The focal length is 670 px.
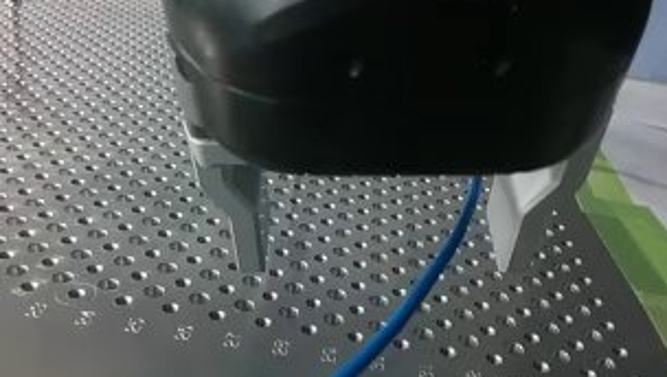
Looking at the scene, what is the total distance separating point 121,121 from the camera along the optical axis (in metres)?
0.46

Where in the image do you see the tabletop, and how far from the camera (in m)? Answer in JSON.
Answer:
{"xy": [23, 169], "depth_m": 0.375}

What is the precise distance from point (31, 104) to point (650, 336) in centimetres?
40.9

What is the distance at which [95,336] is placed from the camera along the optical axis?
0.26m

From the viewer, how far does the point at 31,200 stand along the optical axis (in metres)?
0.35

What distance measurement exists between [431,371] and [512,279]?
0.315 feet

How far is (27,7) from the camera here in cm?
70.1

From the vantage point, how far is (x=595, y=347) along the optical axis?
0.30m

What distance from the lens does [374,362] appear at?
266mm

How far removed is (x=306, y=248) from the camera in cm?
34.4

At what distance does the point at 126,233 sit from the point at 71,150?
0.11 meters

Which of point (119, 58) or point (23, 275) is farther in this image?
point (119, 58)

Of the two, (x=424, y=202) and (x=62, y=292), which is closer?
(x=62, y=292)

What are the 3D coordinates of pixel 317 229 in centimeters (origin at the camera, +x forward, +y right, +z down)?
(36.1, -0.9, 2.2)

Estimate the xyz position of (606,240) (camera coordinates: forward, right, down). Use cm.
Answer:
(40.2, 16.4, 3.1)

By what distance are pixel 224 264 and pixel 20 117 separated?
21.3 centimetres

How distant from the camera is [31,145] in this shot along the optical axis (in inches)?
15.92

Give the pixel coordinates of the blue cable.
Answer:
[374,349]

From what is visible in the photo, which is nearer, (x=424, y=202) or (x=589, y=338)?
(x=589, y=338)
